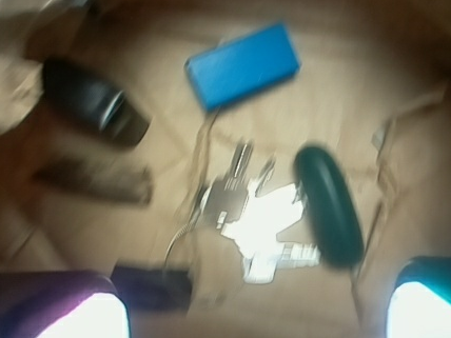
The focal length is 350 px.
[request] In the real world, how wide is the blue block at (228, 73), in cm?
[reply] 3.2 centimeters
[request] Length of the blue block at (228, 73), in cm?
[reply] 6.2 centimeters
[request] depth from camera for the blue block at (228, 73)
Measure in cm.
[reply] 19.7 centimeters
